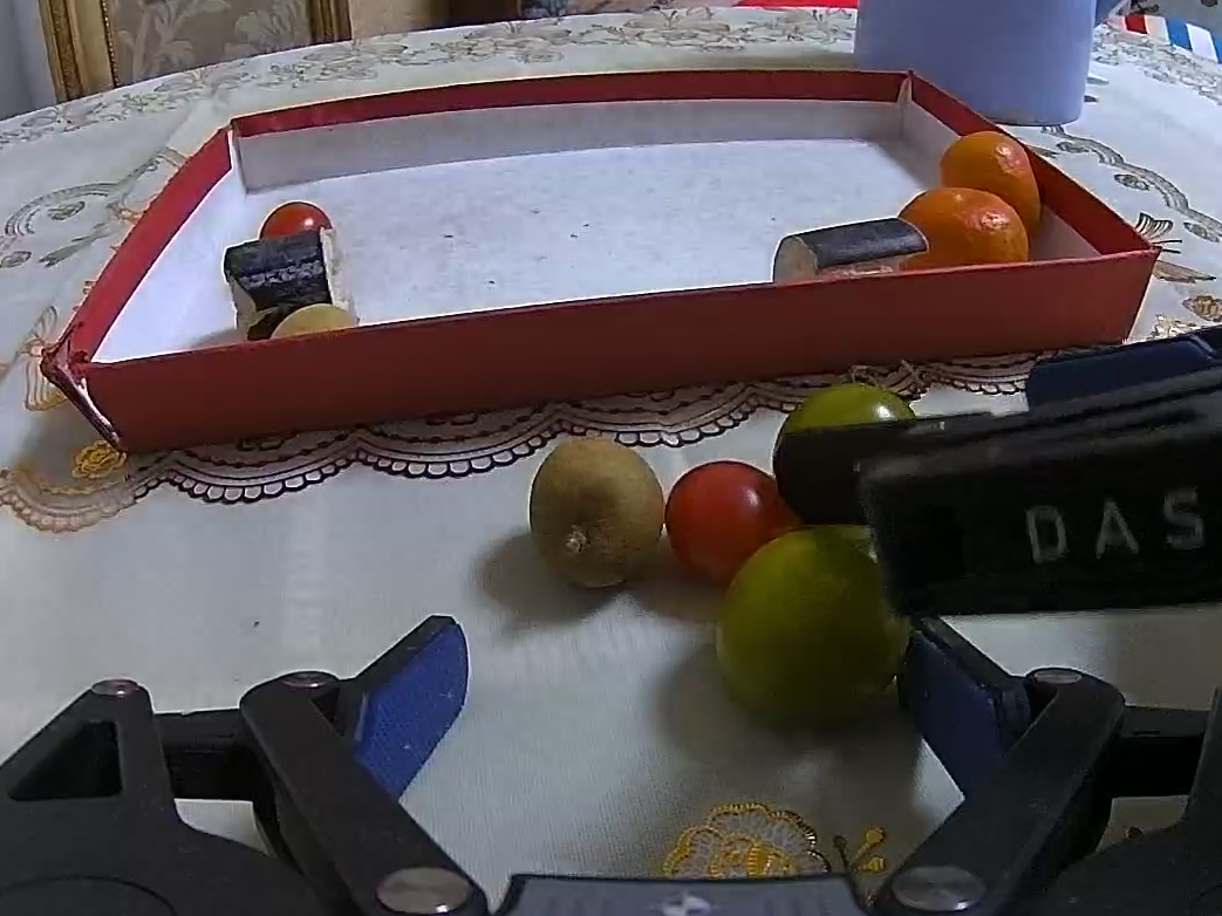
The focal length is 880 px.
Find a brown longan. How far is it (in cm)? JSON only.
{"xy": [595, 511], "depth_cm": 16.7}
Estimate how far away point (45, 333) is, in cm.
24.3
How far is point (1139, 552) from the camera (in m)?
0.085
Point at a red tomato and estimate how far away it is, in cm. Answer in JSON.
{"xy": [722, 517], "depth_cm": 17.2}
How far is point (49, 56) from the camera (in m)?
0.668
